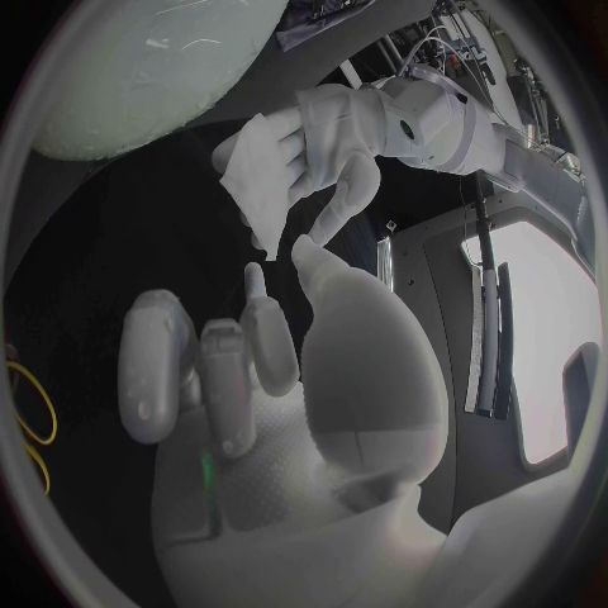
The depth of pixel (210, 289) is 20.7 inches.
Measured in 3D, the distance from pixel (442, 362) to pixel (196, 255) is 68.5 inches.
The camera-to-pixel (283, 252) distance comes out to 33.9 inches.
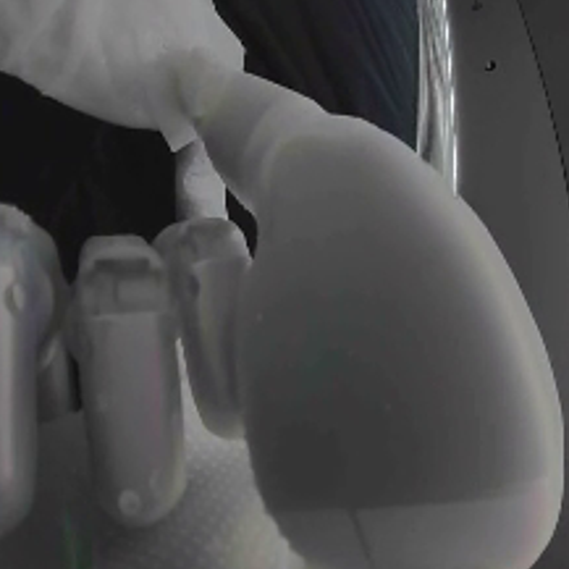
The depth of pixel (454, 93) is 70.1 inches.
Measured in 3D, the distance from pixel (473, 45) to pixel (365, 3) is 33.4 inches.
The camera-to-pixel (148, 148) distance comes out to 22.7 inches.
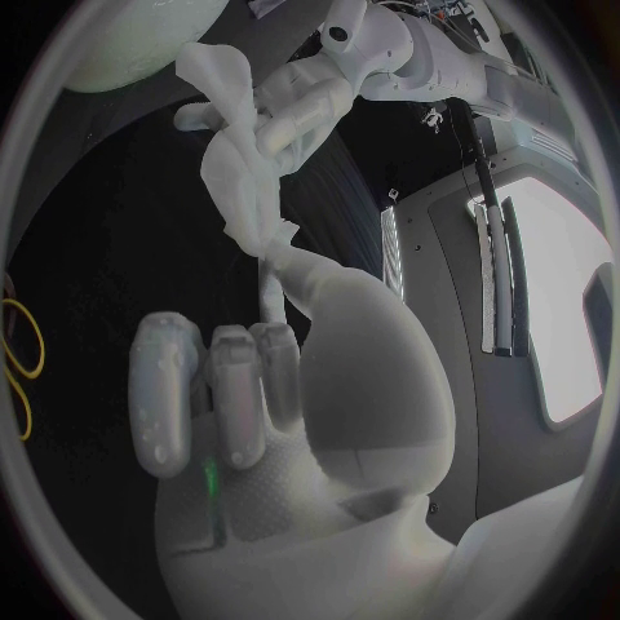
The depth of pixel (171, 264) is 16.5 inches.
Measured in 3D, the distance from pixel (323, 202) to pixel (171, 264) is 43.5 inches.
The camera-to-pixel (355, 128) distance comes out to 77.1 inches.
